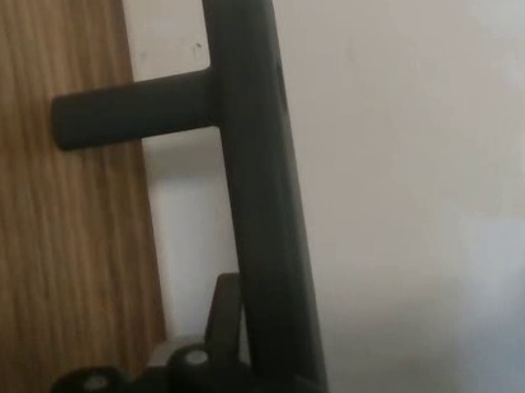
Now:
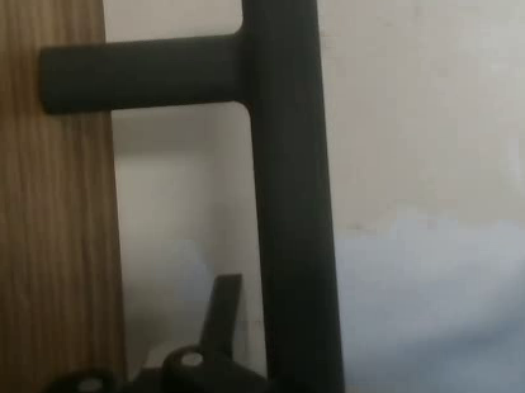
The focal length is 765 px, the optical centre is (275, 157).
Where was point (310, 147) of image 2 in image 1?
moved
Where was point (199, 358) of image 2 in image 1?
on the gripper
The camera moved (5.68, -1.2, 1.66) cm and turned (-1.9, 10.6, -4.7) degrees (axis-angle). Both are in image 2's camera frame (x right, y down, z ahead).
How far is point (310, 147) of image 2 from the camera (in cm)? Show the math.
Match in image 1: it moved, so can't triangulate
Depth ≈ 16.2 cm
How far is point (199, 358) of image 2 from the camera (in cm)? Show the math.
Match in image 1: it moves with the camera, so can't triangulate
Depth ≈ 12.8 cm
